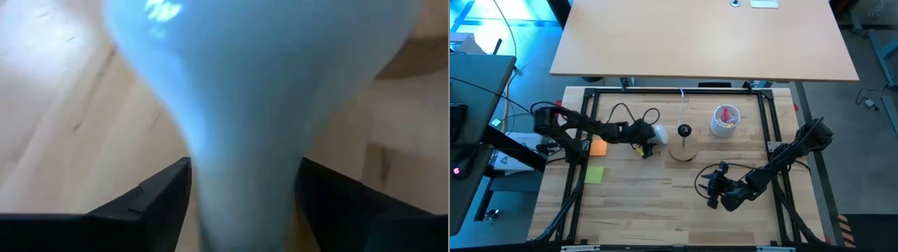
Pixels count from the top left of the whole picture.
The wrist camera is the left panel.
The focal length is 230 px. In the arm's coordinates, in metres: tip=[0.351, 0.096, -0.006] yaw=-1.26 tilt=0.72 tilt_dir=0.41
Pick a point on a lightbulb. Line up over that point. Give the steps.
Lightbulb: pixel (266, 105)
Where the gripper would land: (246, 167)
Gap right in the image: about 0.012 m
Gap up in the image: about 0.031 m
Image right, in the arm's axes = (cos(yaw), sin(yaw)) = (cos(-1.26), sin(-1.26)) = (0.306, -0.952)
Image up, in the arm's axes = (-sin(yaw), cos(yaw)) = (0.952, 0.306)
Move = gap right * image right + gap up * image up = 0.012 * (0.306, -0.952) + 0.031 * (0.952, 0.306) = (0.033, -0.002) m
New position = tip + move = (0.351, 0.096) + (0.033, -0.002) = (0.384, 0.094) m
Length of the move = sqrt(0.033^2 + (-0.002)^2) = 0.033 m
Lined up already (within 0.02 m)? 0.033 >= 0.02, so no
